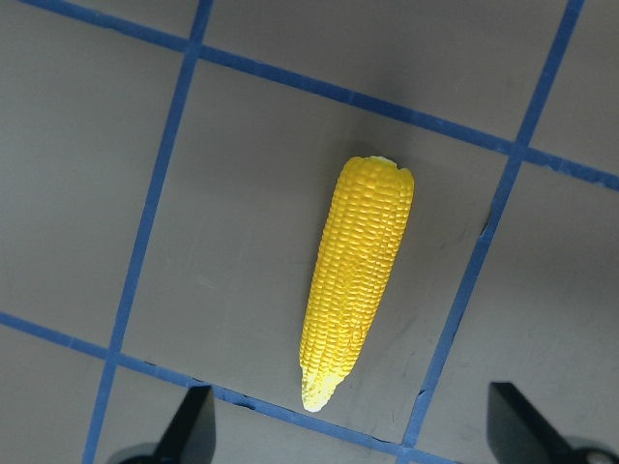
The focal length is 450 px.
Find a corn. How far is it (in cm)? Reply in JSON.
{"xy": [372, 195], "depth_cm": 27.4}
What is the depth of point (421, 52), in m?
0.302
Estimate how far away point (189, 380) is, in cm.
34.7
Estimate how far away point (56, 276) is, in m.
0.343
